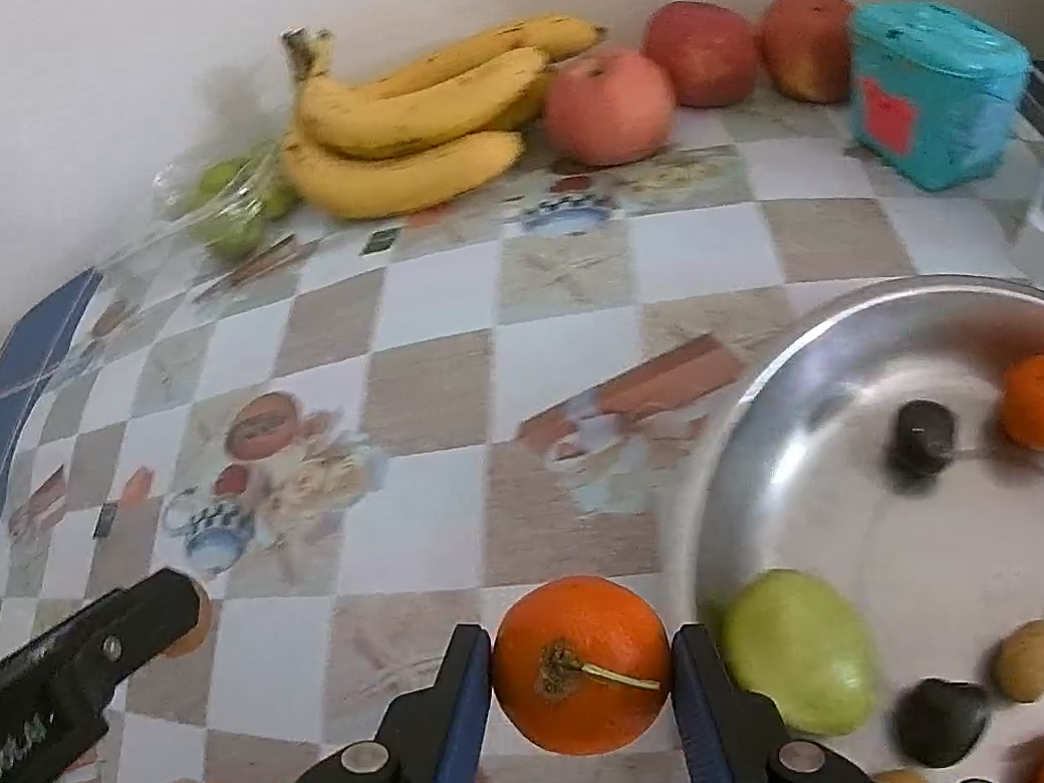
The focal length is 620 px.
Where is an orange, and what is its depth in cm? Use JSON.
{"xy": [574, 629], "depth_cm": 11.0}
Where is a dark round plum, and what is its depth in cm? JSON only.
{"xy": [942, 716], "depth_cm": 14.6}
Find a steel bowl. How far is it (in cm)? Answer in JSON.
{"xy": [791, 413], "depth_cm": 20.5}
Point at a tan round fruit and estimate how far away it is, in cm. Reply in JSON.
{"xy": [1037, 653], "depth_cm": 14.4}
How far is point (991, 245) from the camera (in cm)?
23.7
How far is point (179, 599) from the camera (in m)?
0.135
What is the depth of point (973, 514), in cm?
18.8
